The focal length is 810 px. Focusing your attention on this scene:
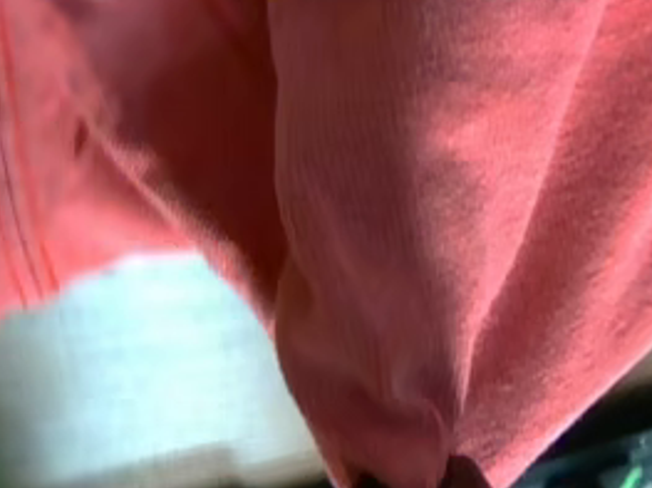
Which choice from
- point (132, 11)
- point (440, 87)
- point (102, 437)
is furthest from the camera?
point (102, 437)

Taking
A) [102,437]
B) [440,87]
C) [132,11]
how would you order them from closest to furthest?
[440,87], [132,11], [102,437]

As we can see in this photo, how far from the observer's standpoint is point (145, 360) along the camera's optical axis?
0.757ft

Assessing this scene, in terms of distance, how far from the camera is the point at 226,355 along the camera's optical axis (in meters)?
0.241

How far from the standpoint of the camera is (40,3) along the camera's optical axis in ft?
0.469

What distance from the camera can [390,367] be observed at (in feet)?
0.347

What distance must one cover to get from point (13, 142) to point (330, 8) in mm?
65

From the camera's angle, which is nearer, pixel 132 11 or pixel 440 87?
pixel 440 87

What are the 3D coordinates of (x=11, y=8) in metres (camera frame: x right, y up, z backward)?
(-0.053, 0.040, -0.143)

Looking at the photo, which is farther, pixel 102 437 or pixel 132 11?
pixel 102 437

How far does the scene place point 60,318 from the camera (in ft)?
0.688

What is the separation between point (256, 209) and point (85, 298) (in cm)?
6.5

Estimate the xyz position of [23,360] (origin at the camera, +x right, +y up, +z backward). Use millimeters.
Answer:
(-76, -29, -216)

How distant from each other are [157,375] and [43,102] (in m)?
0.105

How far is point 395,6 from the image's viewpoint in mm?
127

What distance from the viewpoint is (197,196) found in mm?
165

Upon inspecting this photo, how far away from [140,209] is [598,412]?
0.832 ft

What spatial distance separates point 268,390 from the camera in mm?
260

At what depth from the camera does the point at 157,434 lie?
0.256 m

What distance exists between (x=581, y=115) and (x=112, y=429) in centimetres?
16.3

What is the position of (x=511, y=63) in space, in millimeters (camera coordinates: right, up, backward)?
(31, 30, -128)

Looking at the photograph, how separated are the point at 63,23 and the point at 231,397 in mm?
141
